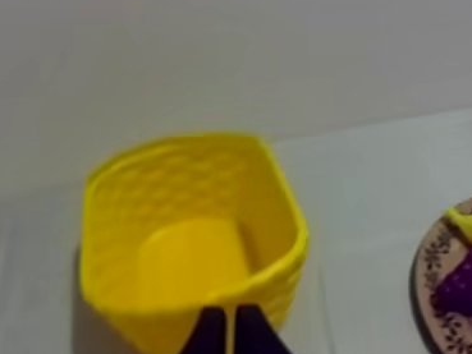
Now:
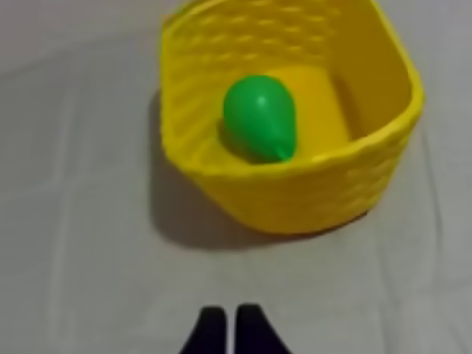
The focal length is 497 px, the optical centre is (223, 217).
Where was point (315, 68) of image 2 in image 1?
[223, 219]
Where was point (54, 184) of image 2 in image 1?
out of view
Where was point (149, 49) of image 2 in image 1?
[75, 200]
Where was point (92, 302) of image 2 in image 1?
out of view
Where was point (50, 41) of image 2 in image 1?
out of view
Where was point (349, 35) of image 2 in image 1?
[251, 188]
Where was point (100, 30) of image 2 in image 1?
[33, 180]
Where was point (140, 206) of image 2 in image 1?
[63, 342]
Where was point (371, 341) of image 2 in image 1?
out of view
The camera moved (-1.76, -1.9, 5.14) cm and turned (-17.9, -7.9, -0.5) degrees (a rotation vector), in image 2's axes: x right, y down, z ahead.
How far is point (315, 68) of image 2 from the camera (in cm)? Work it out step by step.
In image 1: (223, 219)
Lens distortion: too large to triangulate
Depth: about 50.1 cm
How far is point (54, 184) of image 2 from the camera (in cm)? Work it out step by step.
In image 1: out of view, so can't triangulate
Depth: about 51.1 cm
